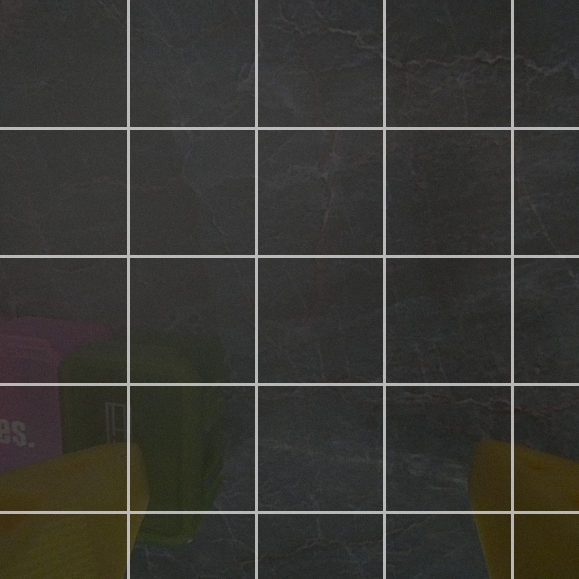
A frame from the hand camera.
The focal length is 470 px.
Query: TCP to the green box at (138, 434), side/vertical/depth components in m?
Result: left by 0.03 m / up by 0.01 m / forward by 0.00 m
